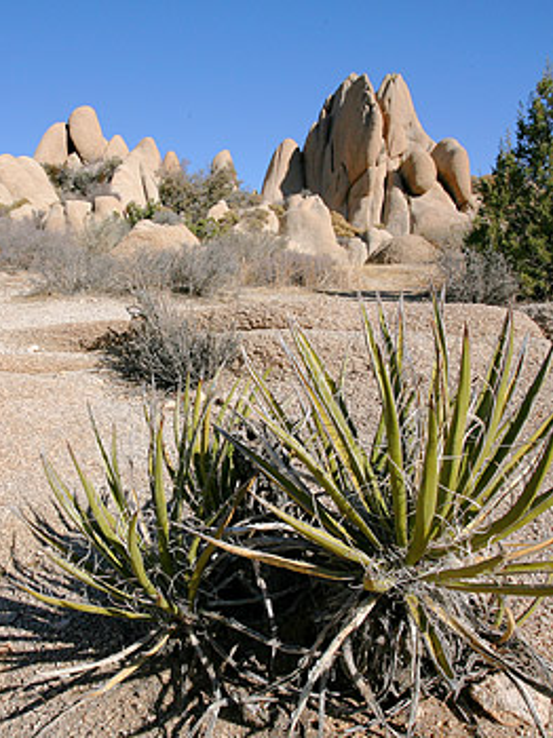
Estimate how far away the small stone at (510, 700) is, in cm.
169.5
